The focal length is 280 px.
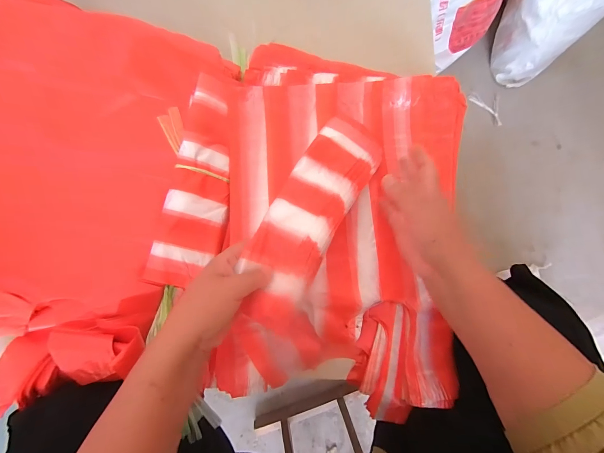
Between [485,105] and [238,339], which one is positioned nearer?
[238,339]

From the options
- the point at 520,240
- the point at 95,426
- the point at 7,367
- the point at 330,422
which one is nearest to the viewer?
the point at 95,426

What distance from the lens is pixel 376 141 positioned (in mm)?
425

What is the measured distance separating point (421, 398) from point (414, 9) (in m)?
0.625

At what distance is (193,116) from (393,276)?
1.188 feet

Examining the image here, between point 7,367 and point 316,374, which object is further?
point 316,374

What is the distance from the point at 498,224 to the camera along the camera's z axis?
0.907 meters

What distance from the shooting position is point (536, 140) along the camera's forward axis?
35.90 inches

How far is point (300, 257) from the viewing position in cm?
31.1

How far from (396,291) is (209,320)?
0.247 m

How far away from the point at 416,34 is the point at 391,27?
4.7 centimetres

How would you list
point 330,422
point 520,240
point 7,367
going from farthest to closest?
1. point 520,240
2. point 330,422
3. point 7,367

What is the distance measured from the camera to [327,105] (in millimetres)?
416

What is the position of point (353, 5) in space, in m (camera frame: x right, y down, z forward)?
(0.098, -0.420, 0.525)

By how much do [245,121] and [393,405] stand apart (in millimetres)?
450

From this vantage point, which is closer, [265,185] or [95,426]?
[95,426]

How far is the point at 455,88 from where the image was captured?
1.319 feet

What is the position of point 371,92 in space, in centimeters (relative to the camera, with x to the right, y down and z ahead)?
(10.4, -20.0, 41.3)

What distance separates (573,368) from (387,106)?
0.370m

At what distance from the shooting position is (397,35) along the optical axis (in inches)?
20.44

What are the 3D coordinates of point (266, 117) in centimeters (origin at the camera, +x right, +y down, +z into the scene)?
(-5.4, -16.5, 41.8)

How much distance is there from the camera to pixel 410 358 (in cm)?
36.4

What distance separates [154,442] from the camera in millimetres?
255
